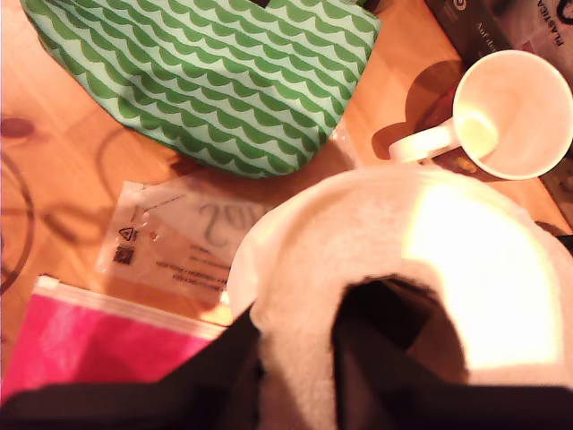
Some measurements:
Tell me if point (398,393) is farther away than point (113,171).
No.
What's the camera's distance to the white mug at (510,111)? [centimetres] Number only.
29.7
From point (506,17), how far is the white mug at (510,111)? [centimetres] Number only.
6.4
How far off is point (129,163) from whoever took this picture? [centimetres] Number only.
30.4
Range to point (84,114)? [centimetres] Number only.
30.2
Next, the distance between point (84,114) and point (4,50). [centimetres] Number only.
7.5
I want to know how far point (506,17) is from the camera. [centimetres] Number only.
28.1
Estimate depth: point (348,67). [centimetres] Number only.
29.1
